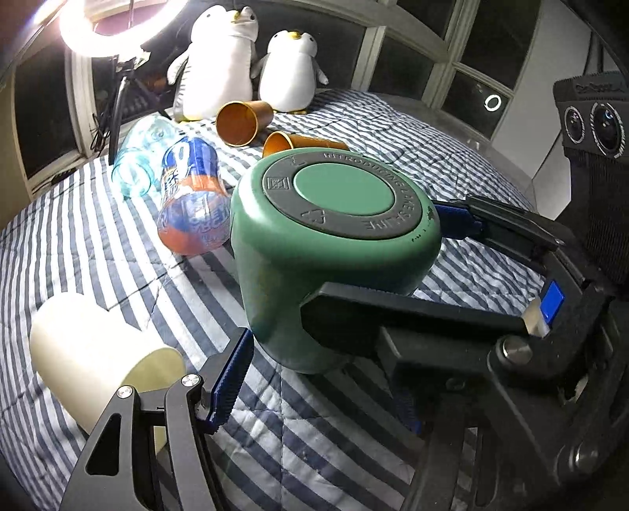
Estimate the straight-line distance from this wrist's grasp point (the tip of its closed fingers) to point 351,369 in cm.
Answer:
5.1

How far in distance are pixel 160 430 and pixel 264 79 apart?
0.579 metres

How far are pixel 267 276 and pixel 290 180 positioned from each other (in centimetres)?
3.2

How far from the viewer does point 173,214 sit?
15.3 cm

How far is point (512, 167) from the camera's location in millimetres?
882

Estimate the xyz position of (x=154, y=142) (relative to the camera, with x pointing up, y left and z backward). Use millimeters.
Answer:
(145, 187, -206)

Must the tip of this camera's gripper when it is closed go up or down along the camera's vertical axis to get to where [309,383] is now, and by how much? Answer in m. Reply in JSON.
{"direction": "down", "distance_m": 0.041}

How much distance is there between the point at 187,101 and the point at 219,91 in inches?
2.78

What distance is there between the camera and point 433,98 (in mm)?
1071

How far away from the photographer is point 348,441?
0.124 m

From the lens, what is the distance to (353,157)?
0.093 m

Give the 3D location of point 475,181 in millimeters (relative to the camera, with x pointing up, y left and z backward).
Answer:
(161, -300, -360)

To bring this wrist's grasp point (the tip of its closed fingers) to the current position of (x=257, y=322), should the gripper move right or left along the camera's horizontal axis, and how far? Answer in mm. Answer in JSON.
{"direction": "left", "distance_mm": 24}

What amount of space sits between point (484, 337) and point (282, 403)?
0.426 ft

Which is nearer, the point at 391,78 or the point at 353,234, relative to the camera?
the point at 353,234

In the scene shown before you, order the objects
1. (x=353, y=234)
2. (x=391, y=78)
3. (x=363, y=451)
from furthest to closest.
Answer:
(x=391, y=78), (x=363, y=451), (x=353, y=234)

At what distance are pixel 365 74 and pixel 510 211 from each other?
90.9cm

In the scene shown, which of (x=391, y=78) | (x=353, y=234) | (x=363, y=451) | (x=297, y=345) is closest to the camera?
(x=353, y=234)

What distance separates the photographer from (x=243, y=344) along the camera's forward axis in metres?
0.102

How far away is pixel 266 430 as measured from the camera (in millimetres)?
122

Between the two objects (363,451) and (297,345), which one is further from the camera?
(363,451)

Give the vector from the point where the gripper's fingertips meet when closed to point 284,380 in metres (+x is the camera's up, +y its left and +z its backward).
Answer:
(-0.038, 0.020, -0.014)

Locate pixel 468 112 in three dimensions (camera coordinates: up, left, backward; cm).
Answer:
(92.4, -90.5, -100.2)

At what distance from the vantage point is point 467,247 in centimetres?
26.8

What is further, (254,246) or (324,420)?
(324,420)

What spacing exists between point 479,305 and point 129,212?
1.293 ft

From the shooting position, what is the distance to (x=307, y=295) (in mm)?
65
